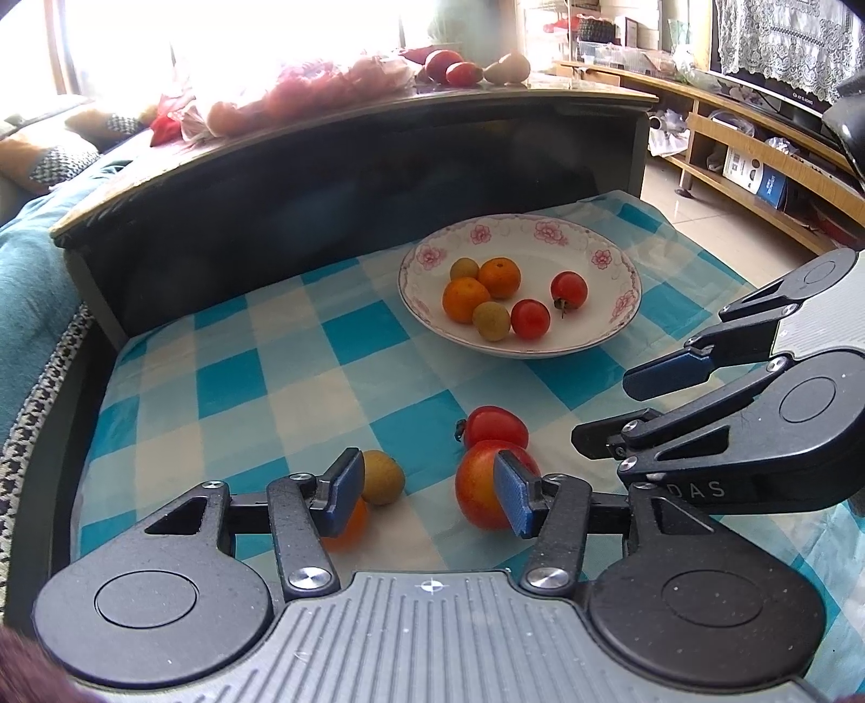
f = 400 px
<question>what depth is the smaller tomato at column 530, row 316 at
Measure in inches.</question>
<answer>10.0</answer>
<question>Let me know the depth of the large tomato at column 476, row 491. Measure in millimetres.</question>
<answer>166</answer>
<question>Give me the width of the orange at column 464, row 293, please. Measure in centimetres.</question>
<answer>3.2</answer>
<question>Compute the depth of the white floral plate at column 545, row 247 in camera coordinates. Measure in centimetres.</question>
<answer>33.4</answer>
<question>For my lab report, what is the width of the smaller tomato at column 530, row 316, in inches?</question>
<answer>1.0</answer>
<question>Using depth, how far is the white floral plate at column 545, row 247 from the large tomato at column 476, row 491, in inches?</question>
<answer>9.6</answer>
